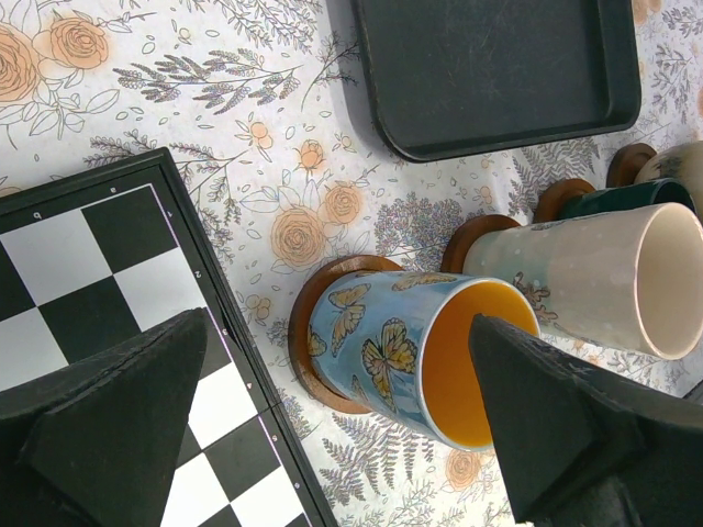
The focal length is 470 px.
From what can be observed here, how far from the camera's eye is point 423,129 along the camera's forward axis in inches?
14.35

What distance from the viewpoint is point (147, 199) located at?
0.24 meters

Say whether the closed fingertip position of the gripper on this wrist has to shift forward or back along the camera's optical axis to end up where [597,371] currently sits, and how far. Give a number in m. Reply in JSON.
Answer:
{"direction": "back", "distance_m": 0.050}

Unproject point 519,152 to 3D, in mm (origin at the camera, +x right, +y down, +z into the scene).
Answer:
(150, -100, 425)

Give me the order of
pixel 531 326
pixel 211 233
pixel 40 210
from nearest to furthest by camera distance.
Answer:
pixel 40 210 → pixel 531 326 → pixel 211 233

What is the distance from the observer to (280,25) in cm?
30.3

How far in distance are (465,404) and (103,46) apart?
10.65 inches

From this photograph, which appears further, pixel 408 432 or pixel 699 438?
pixel 408 432

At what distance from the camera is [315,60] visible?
0.32m

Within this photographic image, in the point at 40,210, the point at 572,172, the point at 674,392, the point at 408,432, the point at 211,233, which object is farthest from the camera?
the point at 674,392

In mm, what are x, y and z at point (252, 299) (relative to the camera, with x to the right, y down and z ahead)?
(-62, 22, 293)

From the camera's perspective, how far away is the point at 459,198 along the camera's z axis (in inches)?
15.22

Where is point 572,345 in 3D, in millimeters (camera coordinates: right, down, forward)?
(219, 81, 468)

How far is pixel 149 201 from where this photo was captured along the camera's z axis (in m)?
0.24

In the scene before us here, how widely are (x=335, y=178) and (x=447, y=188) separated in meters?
0.10

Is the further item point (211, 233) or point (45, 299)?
point (211, 233)

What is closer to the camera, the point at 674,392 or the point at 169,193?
the point at 169,193

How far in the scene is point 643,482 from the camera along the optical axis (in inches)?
2.76

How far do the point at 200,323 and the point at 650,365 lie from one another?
573 millimetres

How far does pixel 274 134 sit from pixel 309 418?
188mm

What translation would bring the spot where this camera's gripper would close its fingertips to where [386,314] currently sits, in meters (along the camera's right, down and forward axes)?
(0.021, 0.005, 0.086)

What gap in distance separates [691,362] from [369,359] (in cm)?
56.9

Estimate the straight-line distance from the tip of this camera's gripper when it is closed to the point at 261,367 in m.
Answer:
0.14

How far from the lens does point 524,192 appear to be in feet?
1.41

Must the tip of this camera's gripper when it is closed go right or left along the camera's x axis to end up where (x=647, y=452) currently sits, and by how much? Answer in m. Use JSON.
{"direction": "right", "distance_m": 0.048}

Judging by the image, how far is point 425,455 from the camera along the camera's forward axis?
368 millimetres
